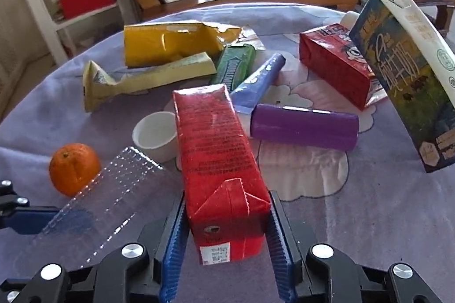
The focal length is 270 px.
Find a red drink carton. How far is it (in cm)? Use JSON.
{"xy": [218, 162], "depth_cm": 11.6}
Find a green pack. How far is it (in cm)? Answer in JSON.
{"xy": [235, 65], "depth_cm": 24.9}
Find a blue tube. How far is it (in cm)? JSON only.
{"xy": [262, 82], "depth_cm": 22.4}
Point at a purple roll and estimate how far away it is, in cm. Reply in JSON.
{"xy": [303, 126], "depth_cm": 18.2}
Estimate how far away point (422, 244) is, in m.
0.13
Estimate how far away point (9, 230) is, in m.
0.17
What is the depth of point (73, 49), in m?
1.22
